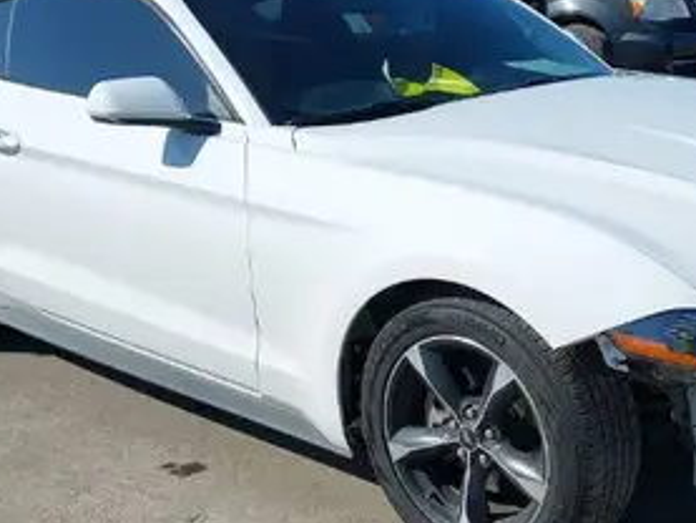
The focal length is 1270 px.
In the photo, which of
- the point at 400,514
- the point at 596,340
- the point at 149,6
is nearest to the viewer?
the point at 596,340

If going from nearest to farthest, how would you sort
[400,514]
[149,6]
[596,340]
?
[596,340], [400,514], [149,6]

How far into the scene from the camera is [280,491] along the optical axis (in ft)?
13.1

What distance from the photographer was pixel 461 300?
3197mm

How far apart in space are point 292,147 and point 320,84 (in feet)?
1.22

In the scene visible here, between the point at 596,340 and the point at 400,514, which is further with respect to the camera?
the point at 400,514

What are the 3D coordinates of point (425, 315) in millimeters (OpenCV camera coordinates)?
(201, 139, 3255)

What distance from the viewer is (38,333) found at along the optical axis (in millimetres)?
4764

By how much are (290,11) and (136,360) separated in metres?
1.24

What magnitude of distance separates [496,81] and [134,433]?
1.75 metres

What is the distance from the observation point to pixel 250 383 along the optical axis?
3796 millimetres

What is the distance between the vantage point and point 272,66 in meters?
3.92

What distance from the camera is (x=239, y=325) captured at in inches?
149

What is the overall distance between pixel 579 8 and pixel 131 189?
747 centimetres

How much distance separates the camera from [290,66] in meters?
3.94

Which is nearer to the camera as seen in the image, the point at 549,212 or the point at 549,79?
the point at 549,212

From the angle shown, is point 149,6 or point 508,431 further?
point 149,6

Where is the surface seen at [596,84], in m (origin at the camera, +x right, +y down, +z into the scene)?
(0.83, -0.59, 4.24)

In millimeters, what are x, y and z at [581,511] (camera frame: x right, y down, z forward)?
(579, 619, 3075)

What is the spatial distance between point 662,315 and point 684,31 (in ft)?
27.4

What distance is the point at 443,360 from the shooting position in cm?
331

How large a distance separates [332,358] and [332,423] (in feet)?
0.70

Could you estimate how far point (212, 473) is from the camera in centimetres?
414
